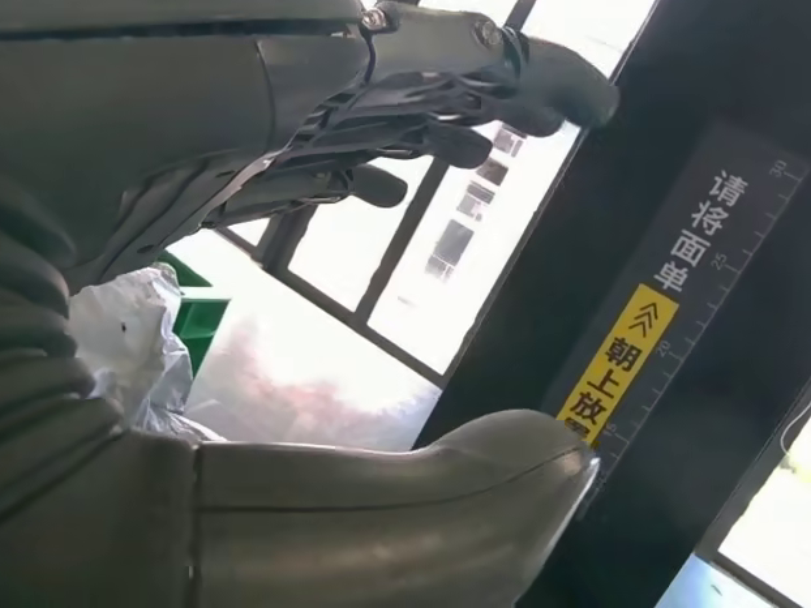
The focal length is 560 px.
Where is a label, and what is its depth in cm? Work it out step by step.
Position in the image: (664, 316)
Edges: (613, 287), (698, 341)
Apparent size = √((698 − 613)² + (341 − 287)²) = 101 px
Physical size ≈ 3.1 cm
Distance from the camera = focal length × physical size ÷ apparent size = 560 × 3.1 ÷ 101 = 17.2 cm
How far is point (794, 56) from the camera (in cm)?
16.6
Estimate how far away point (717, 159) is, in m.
0.175
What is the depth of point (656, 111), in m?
0.183
